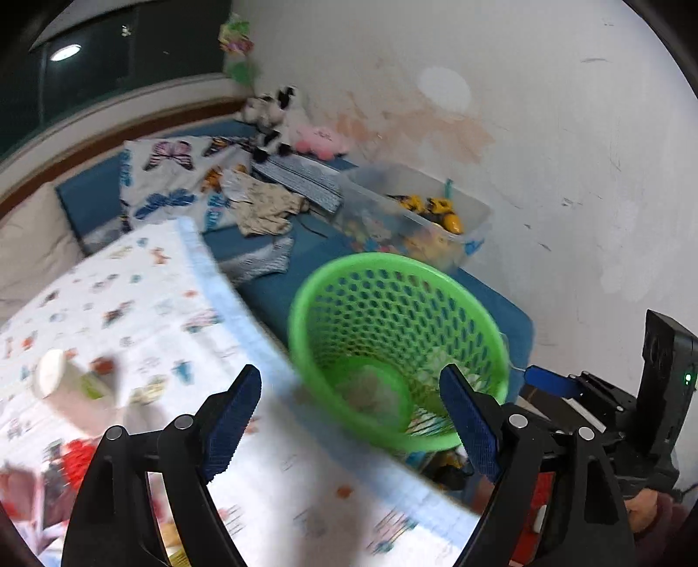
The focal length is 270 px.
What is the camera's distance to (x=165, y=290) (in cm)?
29.9

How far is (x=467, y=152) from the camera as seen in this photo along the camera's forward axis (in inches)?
28.17

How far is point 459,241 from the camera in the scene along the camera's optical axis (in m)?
0.592

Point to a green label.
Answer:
[92,387]

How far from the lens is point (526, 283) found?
0.773 meters

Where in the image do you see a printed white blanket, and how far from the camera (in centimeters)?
(144, 314), 26.8 centimeters

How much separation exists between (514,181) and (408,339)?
2.042 feet

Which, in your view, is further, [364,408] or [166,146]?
[166,146]

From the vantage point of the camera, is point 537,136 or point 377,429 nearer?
point 377,429

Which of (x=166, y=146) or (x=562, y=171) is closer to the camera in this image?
(x=562, y=171)

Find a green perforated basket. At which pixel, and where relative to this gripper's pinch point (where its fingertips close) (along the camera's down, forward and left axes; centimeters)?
(399, 344), offset (5.1, 34.7, -9.4)

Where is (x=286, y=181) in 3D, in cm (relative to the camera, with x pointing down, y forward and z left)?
(-47.9, 102.5, 25.5)

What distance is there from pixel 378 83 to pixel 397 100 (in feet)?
0.379

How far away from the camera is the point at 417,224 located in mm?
657

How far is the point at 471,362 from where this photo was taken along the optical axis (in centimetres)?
35.1

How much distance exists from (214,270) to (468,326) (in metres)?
0.370

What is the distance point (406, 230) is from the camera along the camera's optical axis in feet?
2.300

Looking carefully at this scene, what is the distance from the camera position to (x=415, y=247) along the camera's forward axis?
2.332ft

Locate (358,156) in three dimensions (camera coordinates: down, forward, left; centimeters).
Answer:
(-58.9, 101.7, -4.4)

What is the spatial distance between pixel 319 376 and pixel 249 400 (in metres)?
0.148
